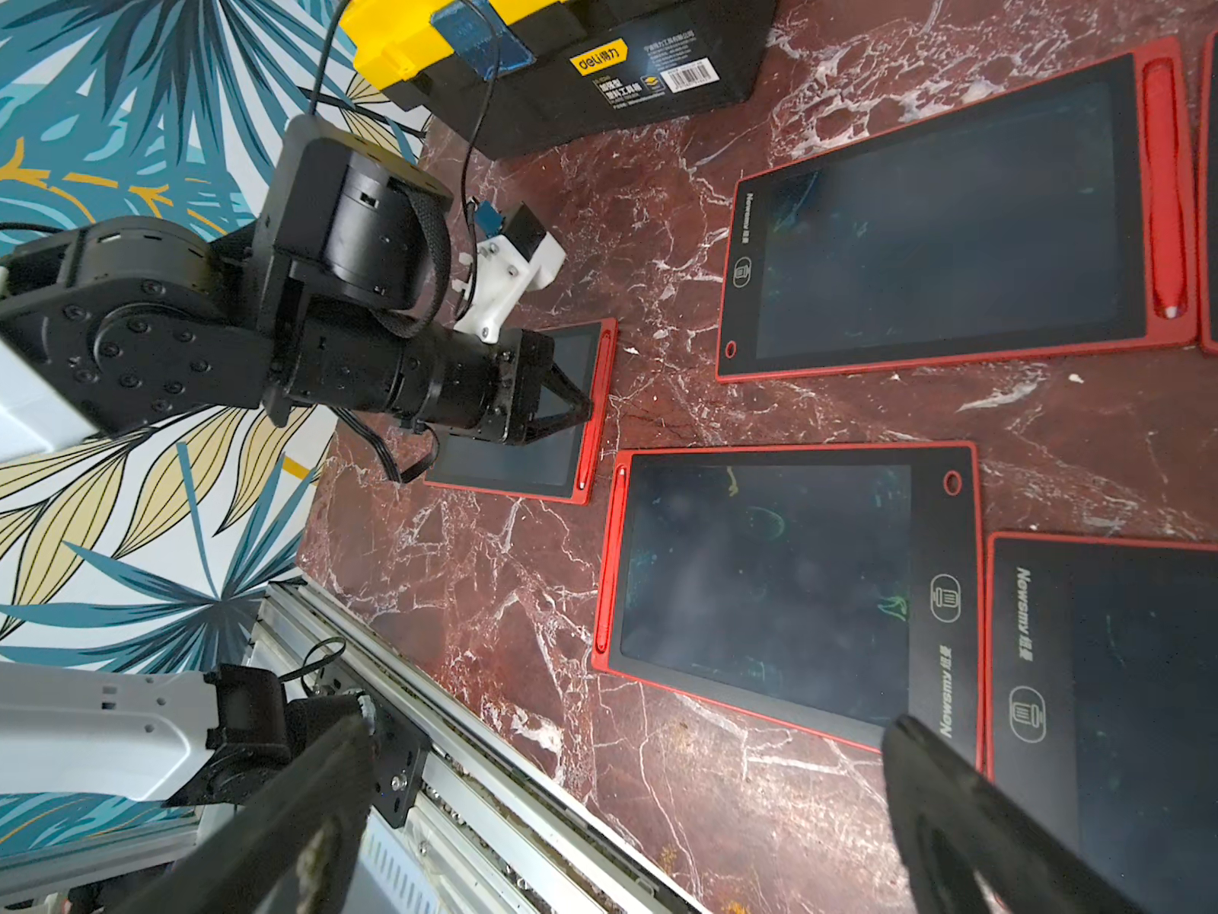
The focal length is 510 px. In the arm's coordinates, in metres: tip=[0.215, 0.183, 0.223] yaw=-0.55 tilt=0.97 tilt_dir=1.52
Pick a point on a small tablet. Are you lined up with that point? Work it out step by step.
Small tablet: pixel (791, 566)
Spot straight below the gripper: (867, 687)
Error right in the picture ≈ -0.031 m
Error up in the picture ≈ 0.058 m
Picture right, in the arm's axes = (cos(yaw), sin(yaw)) = (cos(-0.55), sin(-0.55)) = (0.853, -0.523)
Picture up, in the arm's axes = (-sin(yaw), cos(yaw)) = (0.523, 0.853)
Move = error right · picture right + error up · picture up = -0.031 · (0.853, -0.523) + 0.058 · (0.523, 0.853) = (0.004, 0.066) m
Target = tip + move = (0.215, 0.183) + (0.004, 0.066) = (0.219, 0.249) m
Length of the move = √(0.004² + 0.066²) = 0.066 m
Lined up (within 0.02 m)? 0.066 ≥ 0.02, so no
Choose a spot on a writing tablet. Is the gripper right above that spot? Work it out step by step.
Writing tablet: pixel (983, 233)
Spot straight below the gripper: (867, 687)
Error right in the picture ≈ 0.090 m
Error up in the picture ≈ 0.210 m
Picture right, in the arm's axes = (cos(yaw), sin(yaw)) = (cos(-0.55), sin(-0.55)) = (0.853, -0.523)
Picture up, in the arm's axes = (-sin(yaw), cos(yaw)) = (0.523, 0.853)
Move = error right · picture right + error up · picture up = 0.090 · (0.853, -0.523) + 0.210 · (0.523, 0.853) = (0.187, 0.132) m
Target = tip + move = (0.215, 0.183) + (0.187, 0.132) = (0.402, 0.315) m
Length of the move = √(0.187² + 0.132²) = 0.229 m
Lined up (within 0.02 m)? 0.229 ≥ 0.02, so no
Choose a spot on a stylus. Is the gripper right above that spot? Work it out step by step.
Stylus: pixel (1162, 144)
Spot straight below the gripper: (867, 687)
Error right in the picture ≈ 0.160 m
Error up in the picture ≈ 0.220 m
Picture right, in the arm's axes = (cos(yaw), sin(yaw)) = (cos(-0.55), sin(-0.55)) = (0.853, -0.523)
Picture up, in the arm's axes = (-sin(yaw), cos(yaw)) = (0.523, 0.853)
Move = error right · picture right + error up · picture up = 0.160 · (0.853, -0.523) + 0.220 · (0.523, 0.853) = (0.252, 0.104) m
Target = tip + move = (0.215, 0.183) + (0.252, 0.104) = (0.467, 0.287) m
Length of the move = √(0.252² + 0.104²) = 0.273 m
Lined up (within 0.02 m)? 0.273 ≥ 0.02, so no
